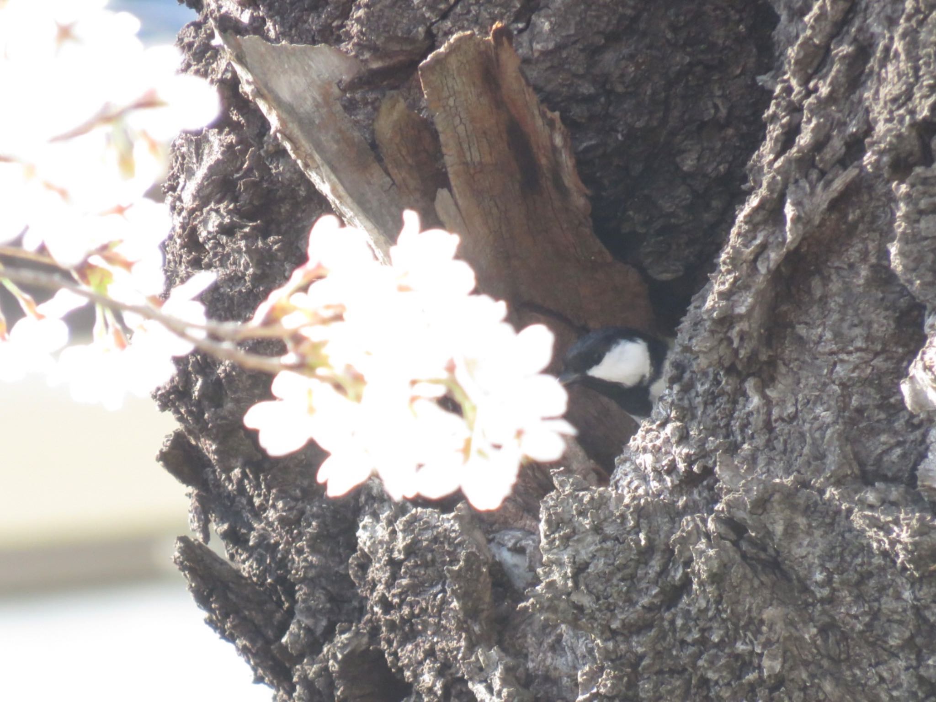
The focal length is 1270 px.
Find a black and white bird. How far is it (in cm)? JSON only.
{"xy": [619, 367], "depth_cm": 41.7}
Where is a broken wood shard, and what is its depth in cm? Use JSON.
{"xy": [520, 189], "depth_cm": 35.5}
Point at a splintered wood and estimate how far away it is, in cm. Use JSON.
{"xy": [462, 186], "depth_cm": 34.6}
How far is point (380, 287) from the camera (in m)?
0.21
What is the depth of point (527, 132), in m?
0.34
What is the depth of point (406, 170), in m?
0.35
